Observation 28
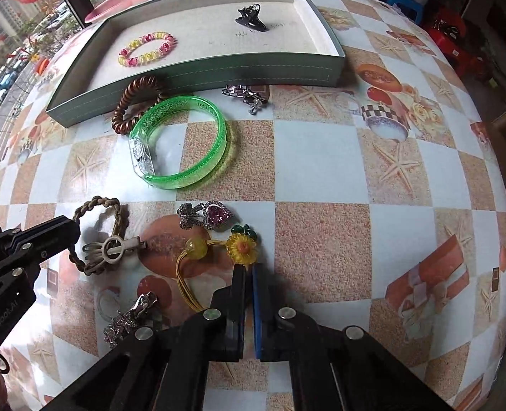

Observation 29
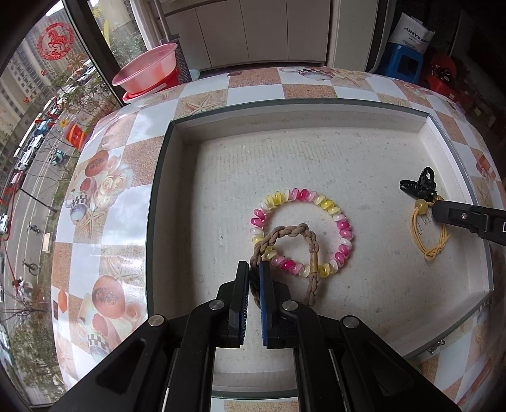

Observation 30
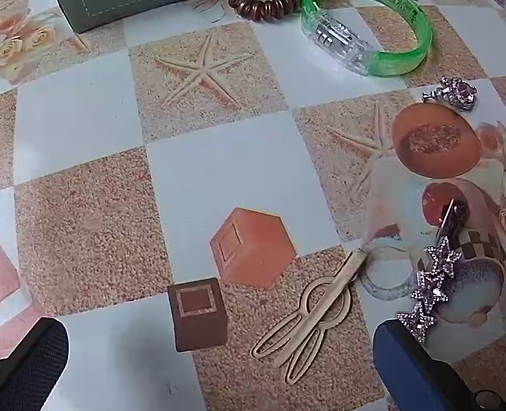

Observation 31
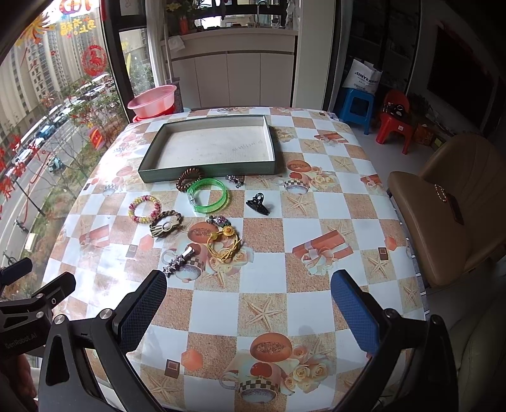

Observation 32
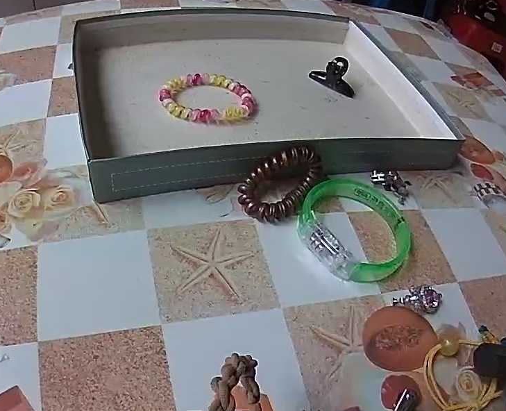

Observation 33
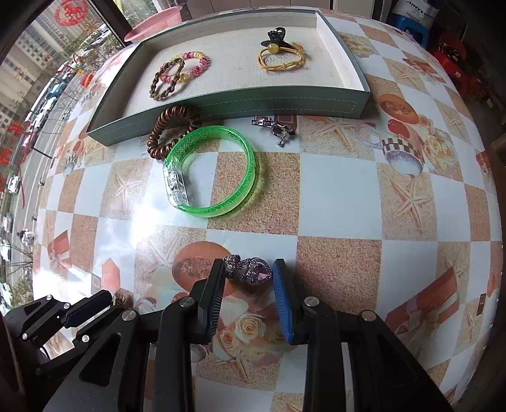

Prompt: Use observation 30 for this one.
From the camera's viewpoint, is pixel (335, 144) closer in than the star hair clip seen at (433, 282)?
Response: no

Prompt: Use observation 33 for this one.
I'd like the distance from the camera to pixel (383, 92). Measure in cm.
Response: 14.2

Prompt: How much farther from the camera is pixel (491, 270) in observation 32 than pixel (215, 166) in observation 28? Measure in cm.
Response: 14.3

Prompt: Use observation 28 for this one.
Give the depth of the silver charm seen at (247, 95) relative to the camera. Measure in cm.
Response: 15.5

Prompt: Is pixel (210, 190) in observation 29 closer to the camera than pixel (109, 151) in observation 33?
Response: yes

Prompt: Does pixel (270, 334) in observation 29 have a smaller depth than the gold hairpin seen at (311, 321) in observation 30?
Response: yes

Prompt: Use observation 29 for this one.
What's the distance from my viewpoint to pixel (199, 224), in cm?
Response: 14.9

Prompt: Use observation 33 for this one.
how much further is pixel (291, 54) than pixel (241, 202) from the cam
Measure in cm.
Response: 2.4

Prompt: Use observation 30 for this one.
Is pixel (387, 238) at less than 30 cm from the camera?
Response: yes

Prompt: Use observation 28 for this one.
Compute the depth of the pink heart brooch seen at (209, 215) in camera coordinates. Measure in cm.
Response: 13.0

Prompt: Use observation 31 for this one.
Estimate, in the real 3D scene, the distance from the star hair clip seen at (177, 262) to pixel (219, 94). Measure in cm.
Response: 178.5

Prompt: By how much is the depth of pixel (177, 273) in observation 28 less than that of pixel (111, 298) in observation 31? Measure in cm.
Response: 11.4

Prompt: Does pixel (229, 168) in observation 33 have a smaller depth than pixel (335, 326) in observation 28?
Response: no

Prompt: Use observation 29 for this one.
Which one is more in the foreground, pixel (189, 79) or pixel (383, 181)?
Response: pixel (383, 181)

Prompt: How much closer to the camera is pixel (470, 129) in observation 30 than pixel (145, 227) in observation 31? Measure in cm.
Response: 15.6

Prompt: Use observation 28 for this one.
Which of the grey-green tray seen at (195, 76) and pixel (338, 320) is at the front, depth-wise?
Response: pixel (338, 320)

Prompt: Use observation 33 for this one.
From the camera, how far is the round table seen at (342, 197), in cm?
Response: 13.1

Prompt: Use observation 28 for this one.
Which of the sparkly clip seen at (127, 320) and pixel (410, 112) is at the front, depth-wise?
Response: sparkly clip seen at (127, 320)

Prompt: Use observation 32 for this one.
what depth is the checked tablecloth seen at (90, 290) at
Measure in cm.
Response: 21.8

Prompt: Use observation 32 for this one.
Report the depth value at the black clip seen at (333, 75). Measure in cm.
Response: 37.7

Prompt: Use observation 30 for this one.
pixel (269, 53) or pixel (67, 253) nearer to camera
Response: pixel (67, 253)

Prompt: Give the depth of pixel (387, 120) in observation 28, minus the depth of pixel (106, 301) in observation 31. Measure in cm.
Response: -8.0

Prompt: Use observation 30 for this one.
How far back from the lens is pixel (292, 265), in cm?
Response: 13.9

